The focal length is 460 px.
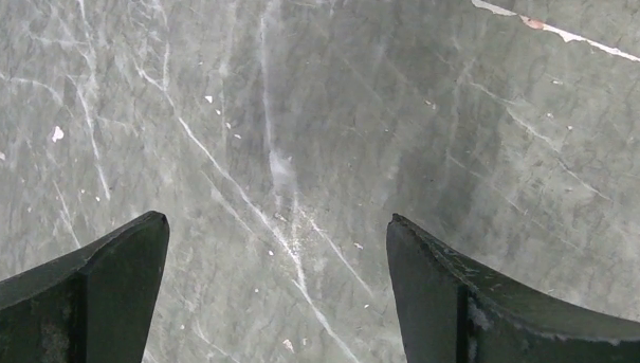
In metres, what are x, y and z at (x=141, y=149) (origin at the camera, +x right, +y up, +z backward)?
(-0.114, 0.020, -0.284)

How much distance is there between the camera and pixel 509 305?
3.09 inches

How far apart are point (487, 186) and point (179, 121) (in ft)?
0.578

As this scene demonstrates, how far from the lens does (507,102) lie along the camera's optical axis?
0.200 meters

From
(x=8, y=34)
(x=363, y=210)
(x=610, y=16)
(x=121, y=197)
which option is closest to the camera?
(x=610, y=16)

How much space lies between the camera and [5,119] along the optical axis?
34.1 centimetres

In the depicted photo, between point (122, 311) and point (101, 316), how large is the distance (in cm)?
1.2

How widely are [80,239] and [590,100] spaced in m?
0.308

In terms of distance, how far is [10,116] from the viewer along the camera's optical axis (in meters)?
0.338

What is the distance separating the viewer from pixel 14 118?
0.336 metres

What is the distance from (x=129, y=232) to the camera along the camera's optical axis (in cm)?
11.7

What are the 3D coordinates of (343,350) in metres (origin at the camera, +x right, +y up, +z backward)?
(0.011, -0.085, -0.232)

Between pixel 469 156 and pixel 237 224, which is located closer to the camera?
pixel 469 156

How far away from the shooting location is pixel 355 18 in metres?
0.226

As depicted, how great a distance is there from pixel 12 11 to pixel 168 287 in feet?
0.833

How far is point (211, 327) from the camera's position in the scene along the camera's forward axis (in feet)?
0.867

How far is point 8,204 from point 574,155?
37.8 cm

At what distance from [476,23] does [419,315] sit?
0.475 ft

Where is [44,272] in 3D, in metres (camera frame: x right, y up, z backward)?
(-0.056, -0.018, -0.090)

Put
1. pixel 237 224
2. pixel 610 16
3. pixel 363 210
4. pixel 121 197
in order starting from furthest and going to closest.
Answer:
1. pixel 121 197
2. pixel 237 224
3. pixel 363 210
4. pixel 610 16

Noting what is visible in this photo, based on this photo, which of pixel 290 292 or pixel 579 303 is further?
pixel 290 292

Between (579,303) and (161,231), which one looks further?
(579,303)

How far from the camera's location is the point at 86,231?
1.001ft
